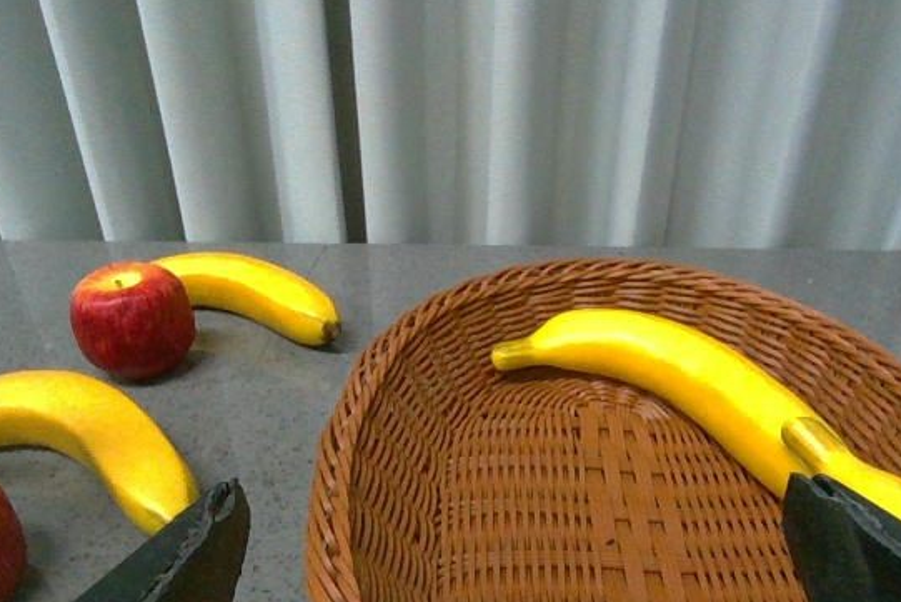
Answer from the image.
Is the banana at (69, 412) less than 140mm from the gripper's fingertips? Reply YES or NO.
NO

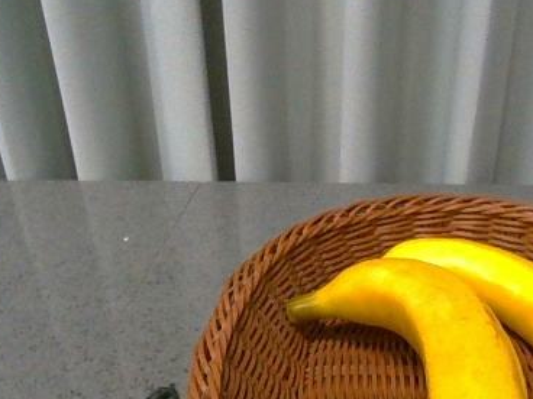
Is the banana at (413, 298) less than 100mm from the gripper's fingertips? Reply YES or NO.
NO

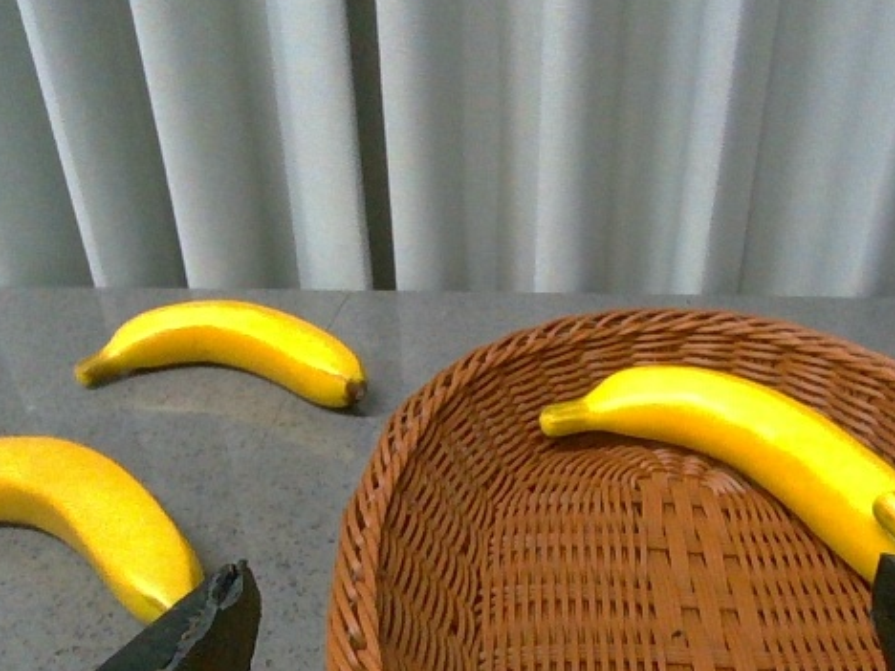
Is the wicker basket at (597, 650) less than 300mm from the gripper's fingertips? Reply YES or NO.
YES

